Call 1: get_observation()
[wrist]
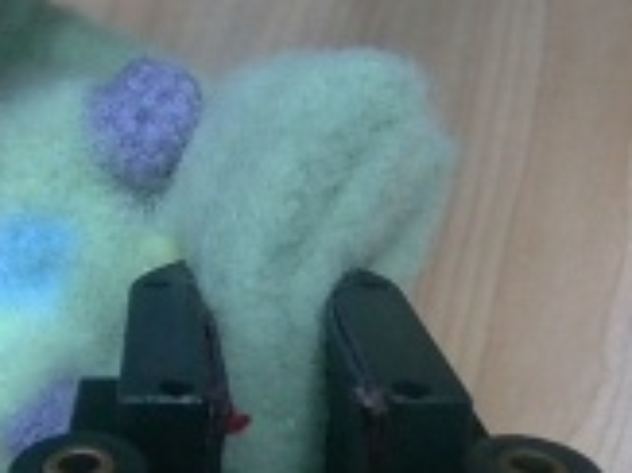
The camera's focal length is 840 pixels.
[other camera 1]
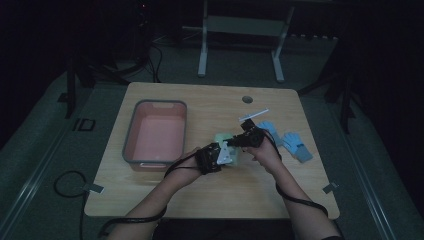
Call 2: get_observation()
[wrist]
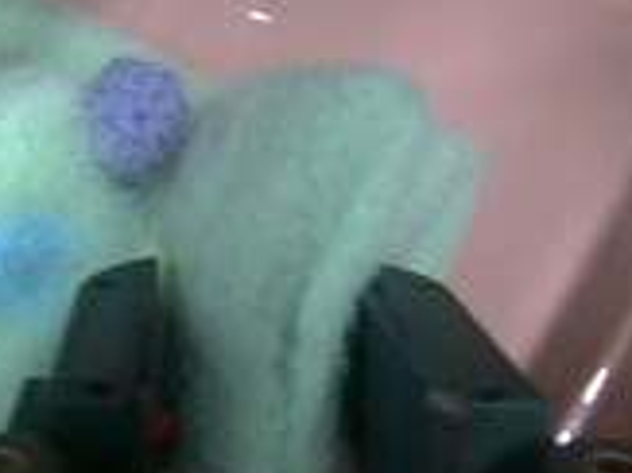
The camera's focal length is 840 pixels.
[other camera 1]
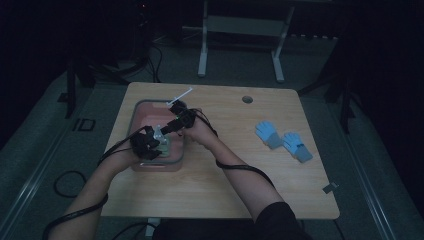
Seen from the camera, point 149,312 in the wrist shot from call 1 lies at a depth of 0.09 m.
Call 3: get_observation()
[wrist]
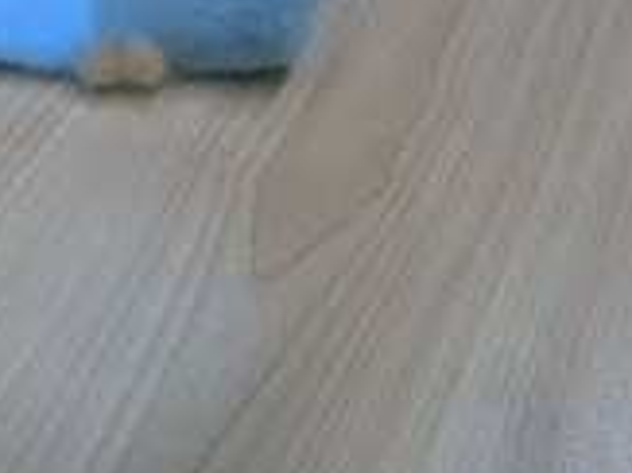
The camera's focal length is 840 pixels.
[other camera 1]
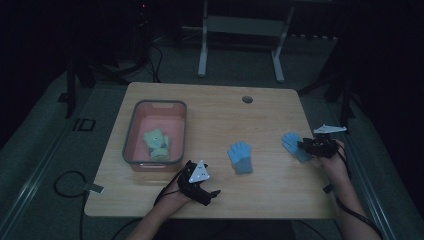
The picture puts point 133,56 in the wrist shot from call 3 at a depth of 0.18 m.
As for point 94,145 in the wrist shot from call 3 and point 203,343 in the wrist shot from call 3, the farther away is point 94,145 in the wrist shot from call 3.
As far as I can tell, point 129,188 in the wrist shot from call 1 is 0.10 m from the camera.
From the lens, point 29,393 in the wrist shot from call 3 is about 0.13 m away.
